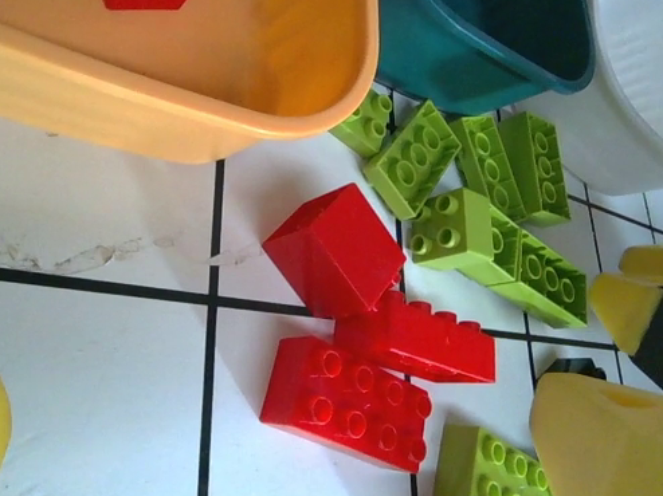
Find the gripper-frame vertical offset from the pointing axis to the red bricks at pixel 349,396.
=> Down: 3 in.
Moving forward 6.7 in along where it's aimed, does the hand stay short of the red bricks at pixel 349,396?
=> nope
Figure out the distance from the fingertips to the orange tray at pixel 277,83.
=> About 6 in.
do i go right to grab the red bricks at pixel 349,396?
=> yep
